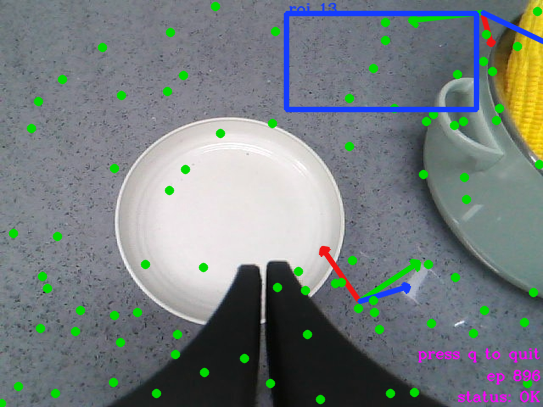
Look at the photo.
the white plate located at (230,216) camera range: 376 mm
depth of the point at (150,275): 337 mm
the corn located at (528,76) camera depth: 318 mm
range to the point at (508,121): 296 mm
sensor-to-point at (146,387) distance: 64 mm
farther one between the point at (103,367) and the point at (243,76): the point at (243,76)
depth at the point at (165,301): 321 mm
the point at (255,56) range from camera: 490 mm
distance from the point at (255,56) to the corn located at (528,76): 277 mm
